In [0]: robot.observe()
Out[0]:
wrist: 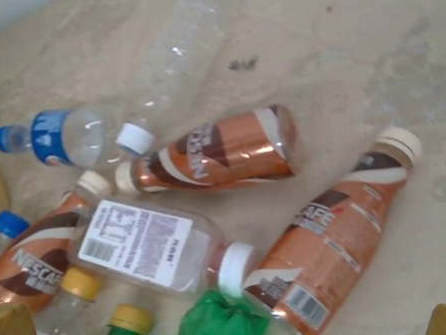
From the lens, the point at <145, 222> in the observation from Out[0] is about 31.6 cm away.
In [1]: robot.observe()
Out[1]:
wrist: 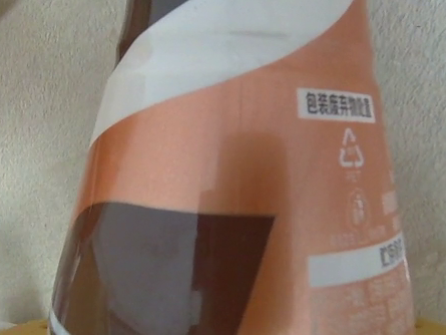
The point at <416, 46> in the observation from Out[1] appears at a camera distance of 7.6 cm.
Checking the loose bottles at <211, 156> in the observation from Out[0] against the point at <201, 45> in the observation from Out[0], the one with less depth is the loose bottles at <211, 156> in the observation from Out[0].
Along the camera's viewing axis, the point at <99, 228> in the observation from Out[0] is 32.7 cm out.
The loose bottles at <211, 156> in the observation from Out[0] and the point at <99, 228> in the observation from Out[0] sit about 11.4 cm from each other.
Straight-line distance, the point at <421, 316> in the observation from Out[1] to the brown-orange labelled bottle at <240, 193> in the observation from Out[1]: 6.3 cm.
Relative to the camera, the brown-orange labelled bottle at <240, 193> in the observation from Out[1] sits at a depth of 5.1 cm.
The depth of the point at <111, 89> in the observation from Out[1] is 6.3 cm.
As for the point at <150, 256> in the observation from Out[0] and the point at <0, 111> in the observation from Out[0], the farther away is the point at <0, 111> in the observation from Out[0].
